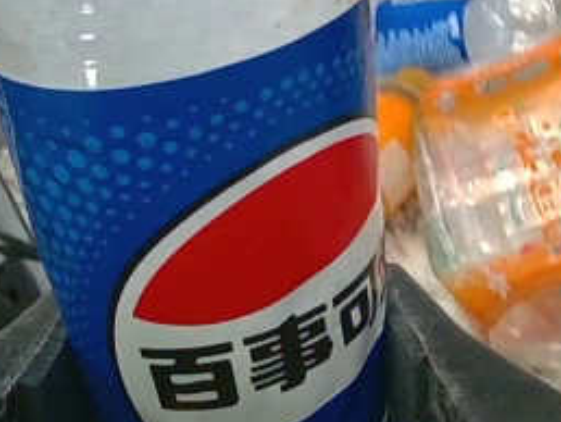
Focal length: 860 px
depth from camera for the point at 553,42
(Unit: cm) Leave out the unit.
43.1
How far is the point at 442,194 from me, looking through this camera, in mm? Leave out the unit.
430
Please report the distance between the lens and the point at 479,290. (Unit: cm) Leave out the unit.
38.6
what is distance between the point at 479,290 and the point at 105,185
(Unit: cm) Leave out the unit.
32.3
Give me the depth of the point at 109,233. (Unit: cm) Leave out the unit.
8.7
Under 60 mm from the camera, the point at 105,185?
no
